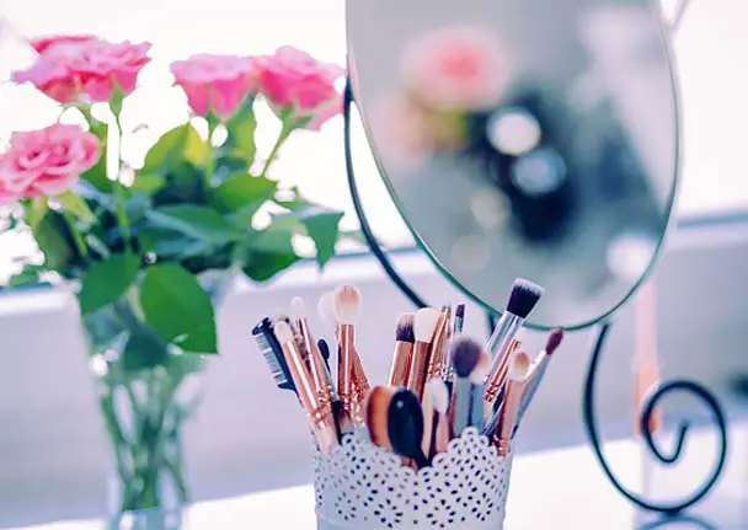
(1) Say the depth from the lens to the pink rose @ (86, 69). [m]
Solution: 0.963 meters
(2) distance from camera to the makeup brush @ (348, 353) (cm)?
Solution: 93.8 centimeters
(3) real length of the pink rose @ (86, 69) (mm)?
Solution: 85 millimeters
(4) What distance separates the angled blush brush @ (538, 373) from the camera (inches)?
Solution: 36.9 inches
